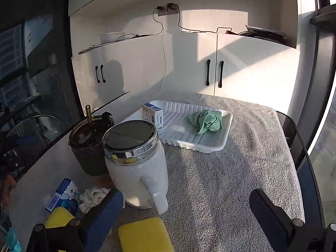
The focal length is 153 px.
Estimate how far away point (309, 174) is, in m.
0.276
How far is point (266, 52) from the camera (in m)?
0.503
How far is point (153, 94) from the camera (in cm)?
65.0
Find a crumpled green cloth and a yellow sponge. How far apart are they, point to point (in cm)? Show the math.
Crumpled green cloth: pixel (206, 120), depth: about 36.5 cm
Yellow sponge: pixel (145, 240), depth: about 16.1 cm
Offset in the image plane: about 20.6 cm
Depth offset = 36.5 - 16.1 = 20.4 cm
Distance = sqrt(offset in the image plane^2 + depth offset^2) = sqrt(20.6^2 + 20.4^2) = 29.0 cm
